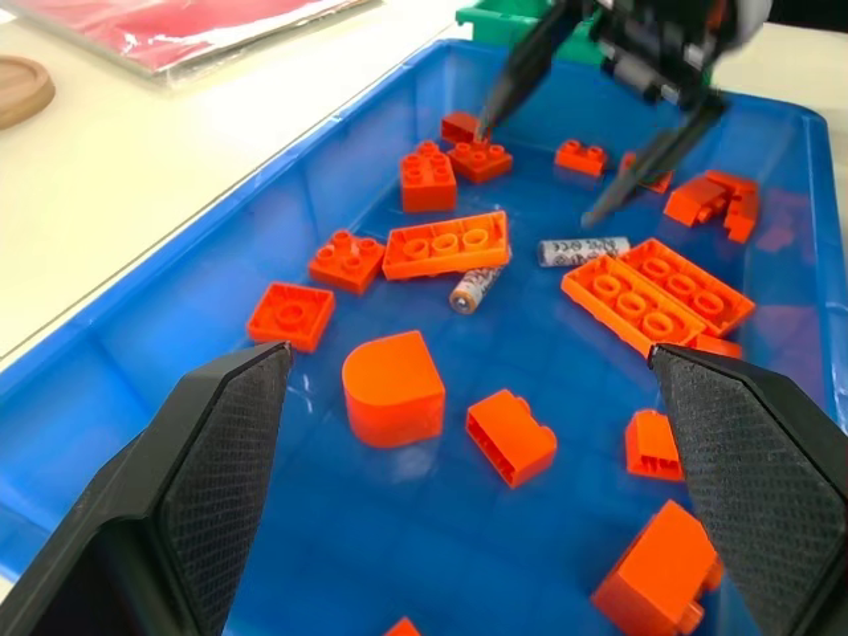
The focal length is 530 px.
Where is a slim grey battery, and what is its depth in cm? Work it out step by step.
Location: (566, 252)
Opposite edges: (538, 254), (627, 250)
Size in the image = sqrt((627 - 538)^2 + (254 - 250)^2) = 89 px
Physical size ≈ 4.3 cm
Depth = focal length * physical size / size in the image = 530 * 4.3 / 89 = 25.6 cm
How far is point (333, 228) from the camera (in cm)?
26.5
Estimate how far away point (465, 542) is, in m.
0.173
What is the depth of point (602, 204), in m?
0.259
